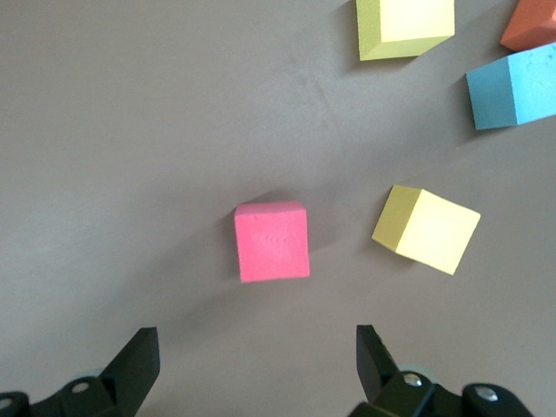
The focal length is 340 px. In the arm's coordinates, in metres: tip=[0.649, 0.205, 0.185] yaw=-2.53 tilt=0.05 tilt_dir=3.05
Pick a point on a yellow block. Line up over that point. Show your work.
Yellow block: pixel (426, 228)
Going straight down, the gripper lands at: (260, 256)
Offset right in the image ≈ 0.148 m
Offset up in the image ≈ 0.021 m
Image right, in the arm's axes = (cos(yaw), sin(yaw)) = (cos(-2.53), sin(-2.53)) = (-0.819, -0.574)
Image up, in the arm's axes = (-sin(yaw), cos(yaw)) = (0.574, -0.819)
Move = offset right × image right + offset up × image up = 0.148 × (-0.819, -0.574) + 0.021 × (0.574, -0.819) = (-0.109, -0.102) m
New position = tip + move = (0.649, 0.205) + (-0.109, -0.102) = (0.540, 0.103) m
Length of the move = √((-0.109)² + (-0.102)²) = 0.149 m
Lined up before moving (within 0.02 m)? 0.149 ≥ 0.02, so no
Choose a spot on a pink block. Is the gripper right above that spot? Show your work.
Pink block: pixel (271, 229)
Going straight down, the gripper lands at: (260, 256)
Offset right in the image ≈ 0.009 m
Offset up in the image ≈ 0.024 m
Image right, in the arm's axes = (cos(yaw), sin(yaw)) = (cos(-2.53), sin(-2.53)) = (-0.819, -0.574)
Image up, in the arm's axes = (-sin(yaw), cos(yaw)) = (0.574, -0.819)
Move = offset right × image right + offset up × image up = 0.009 × (-0.819, -0.574) + 0.024 × (0.574, -0.819) = (0.006, -0.025) m
New position = tip + move = (0.649, 0.205) + (0.006, -0.025) = (0.655, 0.180) m
Length of the move = √(0.006² + (-0.025)²) = 0.026 m
Lined up (within 0.02 m)? 0.026 ≥ 0.02, so no
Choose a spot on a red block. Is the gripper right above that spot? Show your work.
Red block: pixel (532, 28)
Going straight down, the gripper lands at: (260, 256)
Offset right in the image ≈ 0.244 m
Offset up in the image ≈ 0.196 m
Image right, in the arm's axes = (cos(yaw), sin(yaw)) = (cos(-2.53), sin(-2.53)) = (-0.819, -0.574)
Image up, in the arm's axes = (-sin(yaw), cos(yaw)) = (0.574, -0.819)
Move = offset right × image right + offset up × image up = 0.244 × (-0.819, -0.574) + 0.196 × (0.574, -0.819) = (-0.087, -0.301) m
New position = tip + move = (0.649, 0.205) + (-0.087, -0.301) = (0.562, -0.096) m
Length of the move = √((-0.087)² + (-0.301)²) = 0.313 m
Lined up (within 0.02 m)? 0.313 ≥ 0.02, so no
